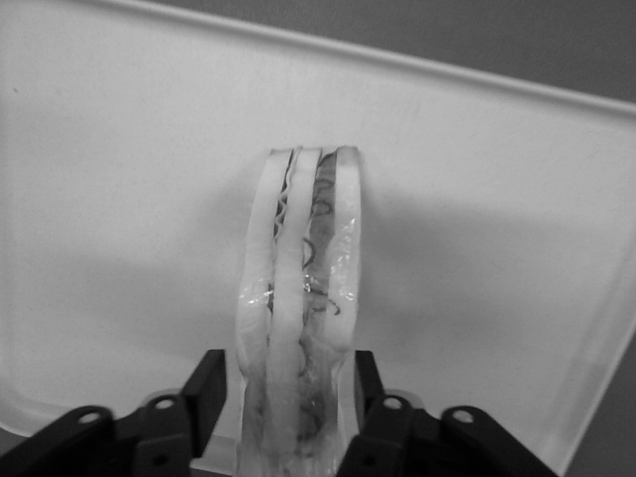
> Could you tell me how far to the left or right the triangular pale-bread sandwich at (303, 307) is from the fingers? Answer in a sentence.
The left-right offset of the triangular pale-bread sandwich at (303, 307) with respect to the end effector is 0.005 meters to the right.
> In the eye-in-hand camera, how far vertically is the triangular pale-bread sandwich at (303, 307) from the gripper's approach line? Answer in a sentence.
Measured in the wrist cam image, the triangular pale-bread sandwich at (303, 307)'s vertical distance from the end effector's aim line is 0.029 meters up.
